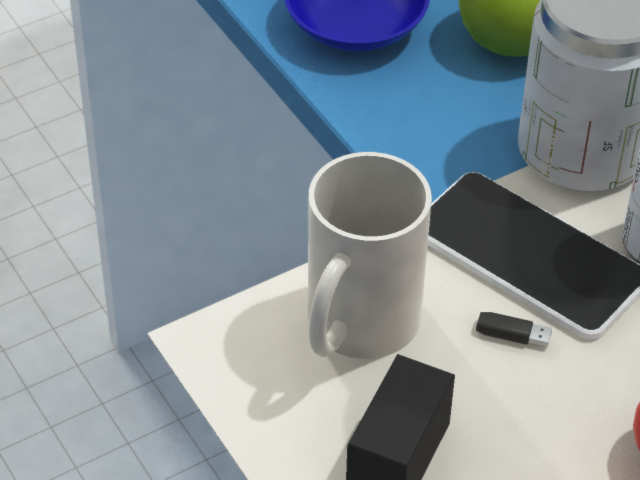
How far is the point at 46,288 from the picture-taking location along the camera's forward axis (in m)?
1.958

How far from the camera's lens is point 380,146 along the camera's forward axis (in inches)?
46.21

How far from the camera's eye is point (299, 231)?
6.332 feet

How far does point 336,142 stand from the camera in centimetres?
118.7

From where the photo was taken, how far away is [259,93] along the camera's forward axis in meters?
1.745

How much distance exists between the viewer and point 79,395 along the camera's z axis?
73.16 inches

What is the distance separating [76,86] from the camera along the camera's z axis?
85.87 inches

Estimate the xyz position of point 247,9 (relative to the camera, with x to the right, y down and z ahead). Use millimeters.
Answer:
(-52, -166, 1267)

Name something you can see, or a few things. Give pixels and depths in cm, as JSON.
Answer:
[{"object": "phone", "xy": [533, 255], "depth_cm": 109.7}, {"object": "box", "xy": [402, 423], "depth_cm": 96.0}]

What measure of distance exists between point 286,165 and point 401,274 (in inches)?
33.45

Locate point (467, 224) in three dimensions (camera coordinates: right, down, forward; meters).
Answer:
(0.093, -0.010, 1.114)

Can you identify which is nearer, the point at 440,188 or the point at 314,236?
the point at 314,236

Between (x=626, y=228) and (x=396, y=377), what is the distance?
0.683 feet

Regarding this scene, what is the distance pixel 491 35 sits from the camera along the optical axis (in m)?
1.199

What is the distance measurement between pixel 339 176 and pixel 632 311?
0.670 feet

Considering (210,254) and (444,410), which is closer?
(444,410)

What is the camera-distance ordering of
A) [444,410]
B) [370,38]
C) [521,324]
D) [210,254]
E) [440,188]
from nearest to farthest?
[444,410]
[521,324]
[440,188]
[370,38]
[210,254]

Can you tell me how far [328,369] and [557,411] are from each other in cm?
13.6
